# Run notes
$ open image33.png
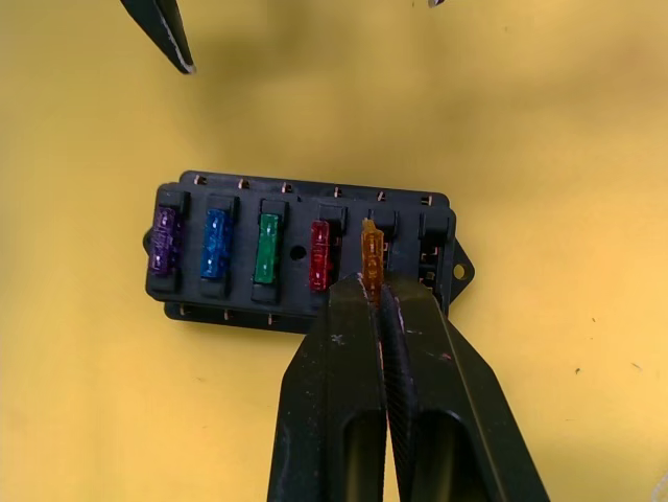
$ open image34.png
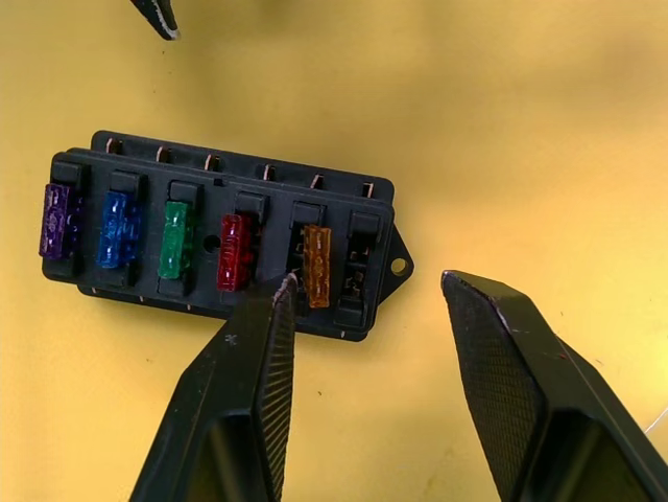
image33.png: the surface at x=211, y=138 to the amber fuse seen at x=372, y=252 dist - 93 millimetres.
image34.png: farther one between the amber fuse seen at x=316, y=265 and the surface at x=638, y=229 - The surface at x=638, y=229.
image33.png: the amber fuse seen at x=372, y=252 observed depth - 96 millimetres.
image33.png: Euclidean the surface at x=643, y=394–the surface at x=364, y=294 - 123 millimetres.
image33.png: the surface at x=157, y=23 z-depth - 110 millimetres.
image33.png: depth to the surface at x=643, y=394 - 138 millimetres.
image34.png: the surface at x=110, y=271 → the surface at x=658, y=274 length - 175 millimetres.
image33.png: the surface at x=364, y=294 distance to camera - 82 millimetres.
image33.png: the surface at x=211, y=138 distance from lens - 156 millimetres.
